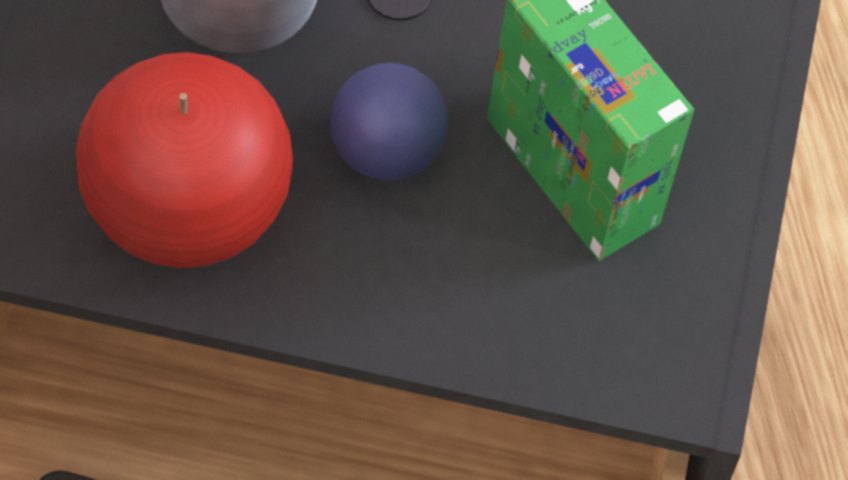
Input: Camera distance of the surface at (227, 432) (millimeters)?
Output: 1111
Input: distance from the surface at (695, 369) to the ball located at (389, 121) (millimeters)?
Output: 140
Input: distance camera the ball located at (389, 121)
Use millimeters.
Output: 1019
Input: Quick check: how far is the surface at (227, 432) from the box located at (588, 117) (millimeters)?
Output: 217
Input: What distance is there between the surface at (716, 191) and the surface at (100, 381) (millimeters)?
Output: 251
